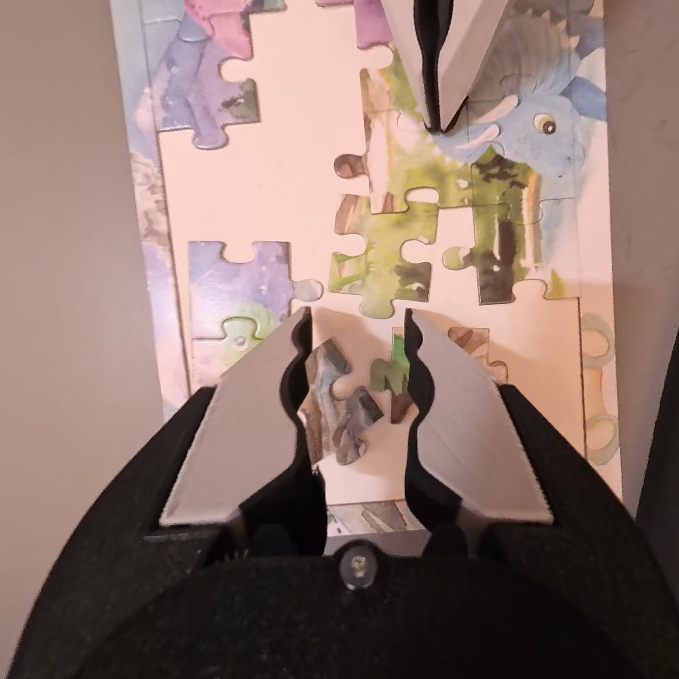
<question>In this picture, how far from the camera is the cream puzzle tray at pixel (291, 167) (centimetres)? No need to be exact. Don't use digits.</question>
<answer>sixteen centimetres</answer>
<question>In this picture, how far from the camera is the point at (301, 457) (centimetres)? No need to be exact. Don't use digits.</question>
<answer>seven centimetres</answer>
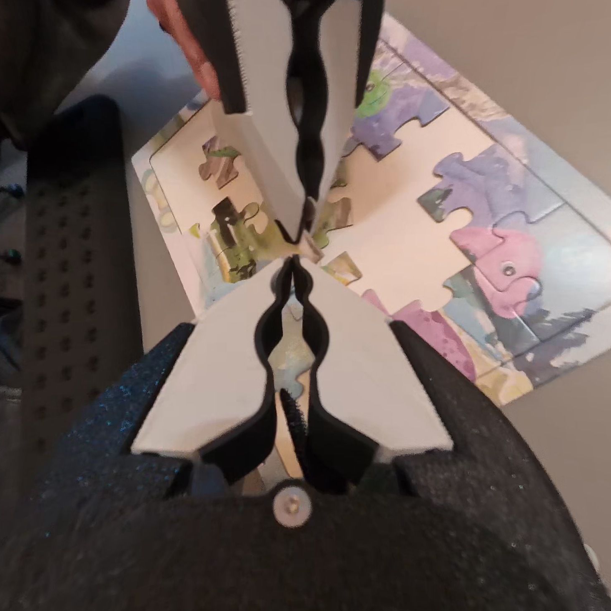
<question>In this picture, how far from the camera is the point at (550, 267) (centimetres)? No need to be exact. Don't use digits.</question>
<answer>fifteen centimetres</answer>
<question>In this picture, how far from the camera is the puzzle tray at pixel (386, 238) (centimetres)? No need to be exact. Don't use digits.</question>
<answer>nineteen centimetres</answer>
